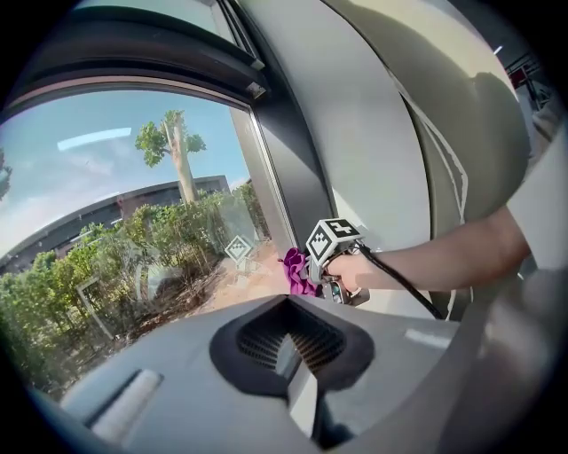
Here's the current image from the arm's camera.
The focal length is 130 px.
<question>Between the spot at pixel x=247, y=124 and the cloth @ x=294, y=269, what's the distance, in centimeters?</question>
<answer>About 43.7 cm.</answer>
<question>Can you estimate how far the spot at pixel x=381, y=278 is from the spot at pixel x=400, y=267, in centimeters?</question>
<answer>About 3.5 cm.</answer>
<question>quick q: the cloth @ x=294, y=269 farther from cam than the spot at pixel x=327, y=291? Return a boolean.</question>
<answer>True</answer>
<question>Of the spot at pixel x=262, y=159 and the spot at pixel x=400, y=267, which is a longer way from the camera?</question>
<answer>The spot at pixel x=262, y=159.</answer>
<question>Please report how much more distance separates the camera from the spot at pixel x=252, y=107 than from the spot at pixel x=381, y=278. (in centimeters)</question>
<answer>About 12.0 cm.</answer>
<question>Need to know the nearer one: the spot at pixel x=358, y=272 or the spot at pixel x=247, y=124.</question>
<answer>The spot at pixel x=358, y=272.</answer>
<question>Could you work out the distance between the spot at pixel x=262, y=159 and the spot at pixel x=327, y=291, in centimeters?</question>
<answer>About 36.3 cm.</answer>
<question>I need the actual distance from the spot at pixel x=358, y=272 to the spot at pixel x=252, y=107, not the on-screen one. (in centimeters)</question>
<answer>About 47.9 cm.</answer>
